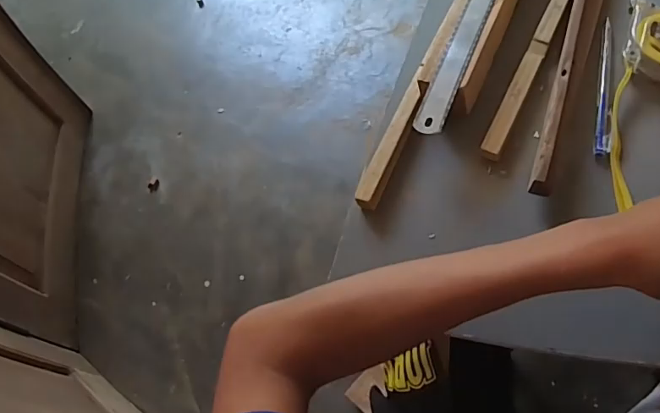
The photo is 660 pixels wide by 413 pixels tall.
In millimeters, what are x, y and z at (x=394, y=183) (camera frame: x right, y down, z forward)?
(47, -17, 377)

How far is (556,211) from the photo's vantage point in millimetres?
334

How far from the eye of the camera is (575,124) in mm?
347

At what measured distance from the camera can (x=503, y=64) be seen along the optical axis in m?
0.381

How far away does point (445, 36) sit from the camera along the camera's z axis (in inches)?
14.68

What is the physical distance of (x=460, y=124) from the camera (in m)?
0.375

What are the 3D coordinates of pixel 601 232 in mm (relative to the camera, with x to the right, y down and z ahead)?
(129, 15, 228)

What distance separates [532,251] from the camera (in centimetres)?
24.0

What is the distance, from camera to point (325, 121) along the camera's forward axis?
1025 mm

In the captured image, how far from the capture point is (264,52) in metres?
1.155

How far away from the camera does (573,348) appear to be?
0.299 meters
